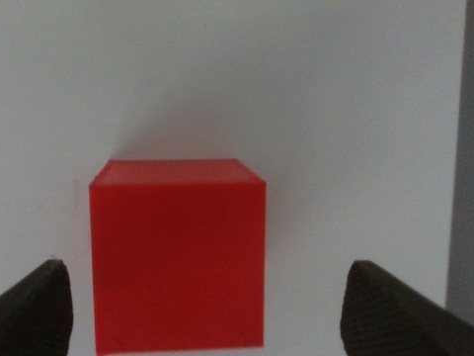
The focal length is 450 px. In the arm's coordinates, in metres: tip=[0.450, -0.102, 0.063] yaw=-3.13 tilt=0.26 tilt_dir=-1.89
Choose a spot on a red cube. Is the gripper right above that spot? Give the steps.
Red cube: at (178, 254)
Spot straight below the gripper: (201, 294)
Error right in the picture ≈ -0.006 m
Error up in the picture ≈ 0.011 m
Picture right, in the arm's axes = (cos(yaw), sin(yaw)) = (cos(-3.13), sin(-3.13)) = (-1.000, -0.012)
Picture up, in the arm's axes = (-sin(yaw), cos(yaw)) = (0.012, -1.000)
Move = error right · picture right + error up · picture up = -0.006 · (-1.000, -0.012) + 0.011 · (0.012, -1.000) = (0.006, -0.011) m
Goal = tip + move = (0.450, -0.102) + (0.006, -0.011) = (0.456, -0.113) m
Length of the move = √(0.006² + (-0.011)²) = 0.013 m
Lined up (within 0.02 m)? 0.013 < 0.02, so yes
